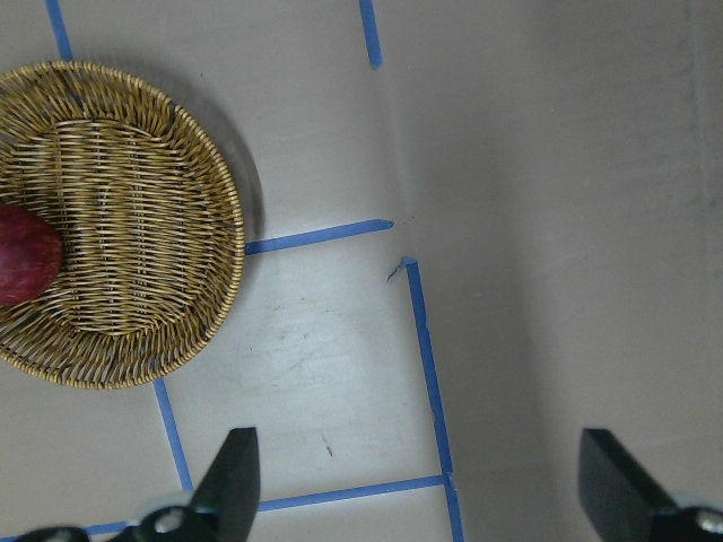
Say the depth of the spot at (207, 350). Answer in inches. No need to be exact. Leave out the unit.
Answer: 18
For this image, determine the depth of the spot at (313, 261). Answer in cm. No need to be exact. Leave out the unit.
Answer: 43
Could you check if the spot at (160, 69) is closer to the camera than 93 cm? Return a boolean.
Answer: true
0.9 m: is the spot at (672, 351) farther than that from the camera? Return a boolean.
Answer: false
